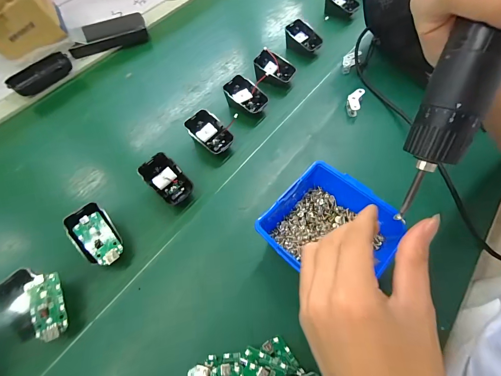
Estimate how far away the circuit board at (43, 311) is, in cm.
27.7
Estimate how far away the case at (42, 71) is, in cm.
50.4
